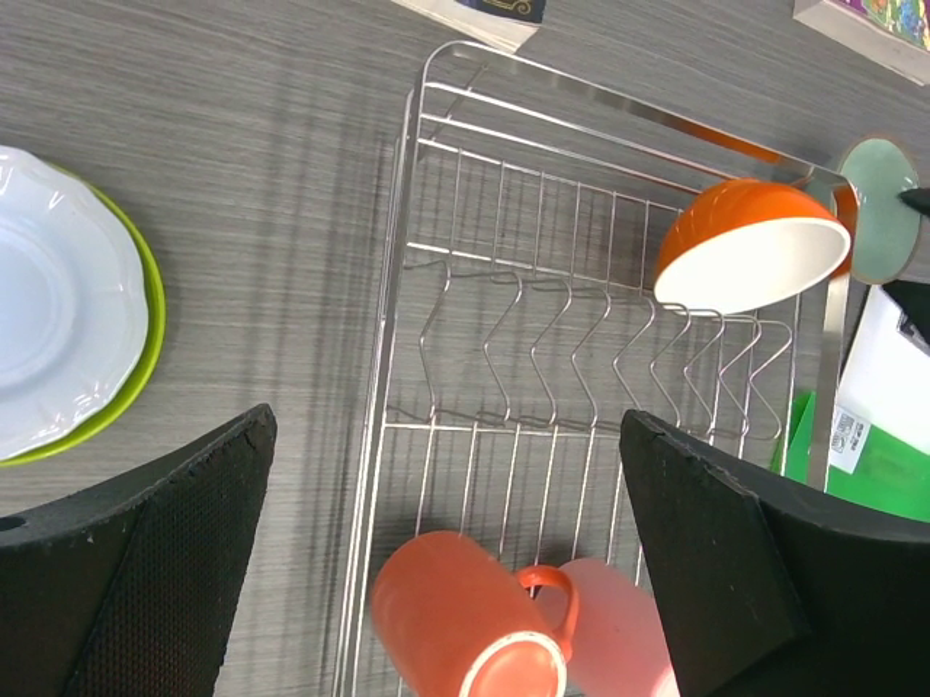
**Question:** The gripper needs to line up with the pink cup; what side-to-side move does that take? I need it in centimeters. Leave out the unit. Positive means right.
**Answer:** 8.9

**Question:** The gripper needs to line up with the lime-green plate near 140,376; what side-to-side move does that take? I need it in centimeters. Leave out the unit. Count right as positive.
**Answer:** -16.3

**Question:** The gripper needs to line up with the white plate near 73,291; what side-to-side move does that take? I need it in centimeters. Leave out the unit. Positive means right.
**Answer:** -18.8

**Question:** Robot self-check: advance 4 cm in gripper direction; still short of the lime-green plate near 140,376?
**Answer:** yes

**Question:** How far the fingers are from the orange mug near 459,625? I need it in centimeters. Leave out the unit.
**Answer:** 16.1

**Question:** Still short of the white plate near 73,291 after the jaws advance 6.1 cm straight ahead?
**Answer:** yes

